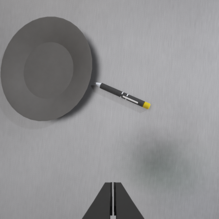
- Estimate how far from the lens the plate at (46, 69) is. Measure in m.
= 0.307
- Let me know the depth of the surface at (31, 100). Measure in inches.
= 12.1
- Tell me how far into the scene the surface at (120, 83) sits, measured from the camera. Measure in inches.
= 10.9
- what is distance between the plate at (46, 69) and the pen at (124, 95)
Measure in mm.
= 136
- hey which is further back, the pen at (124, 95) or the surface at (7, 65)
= surface at (7, 65)
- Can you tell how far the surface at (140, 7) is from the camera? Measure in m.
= 0.274
